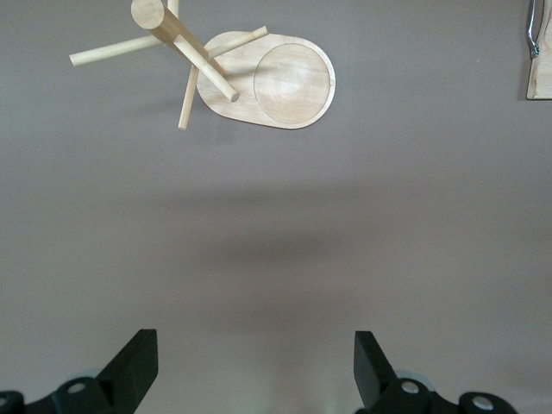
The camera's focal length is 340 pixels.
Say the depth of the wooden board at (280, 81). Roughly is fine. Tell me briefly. Somewhere near 515 millimetres.
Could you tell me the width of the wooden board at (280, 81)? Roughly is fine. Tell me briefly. Around 169 millimetres across.
